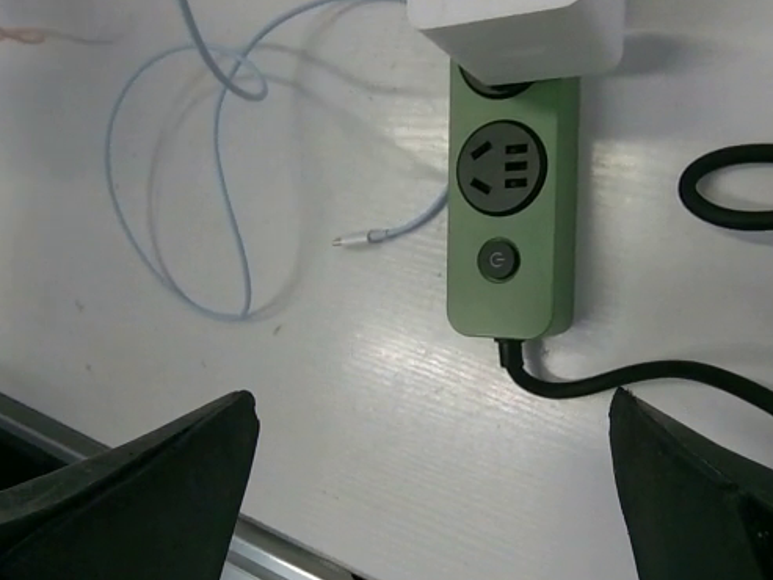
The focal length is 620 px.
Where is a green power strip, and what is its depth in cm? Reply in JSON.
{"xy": [513, 134], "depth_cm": 23.2}
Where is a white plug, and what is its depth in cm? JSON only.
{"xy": [513, 19], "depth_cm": 17.1}
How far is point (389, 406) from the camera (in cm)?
30.0
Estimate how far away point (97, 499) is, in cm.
8.6
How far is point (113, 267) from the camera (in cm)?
38.0
